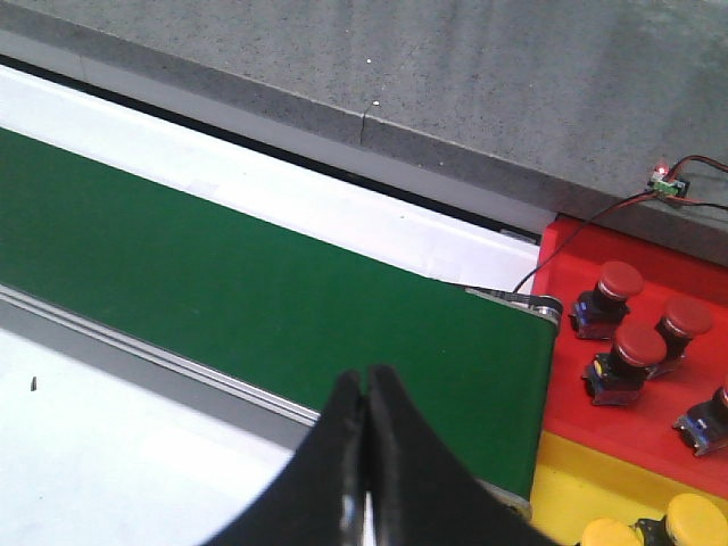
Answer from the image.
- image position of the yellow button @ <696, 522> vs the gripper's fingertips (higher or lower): lower
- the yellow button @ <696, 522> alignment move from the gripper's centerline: 20.2 cm to the right; 20.1 cm down
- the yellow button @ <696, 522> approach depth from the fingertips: 17.0 cm
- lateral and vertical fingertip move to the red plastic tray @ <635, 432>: 22.2 cm to the right; 22.6 cm down
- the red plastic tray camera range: 46.7 cm
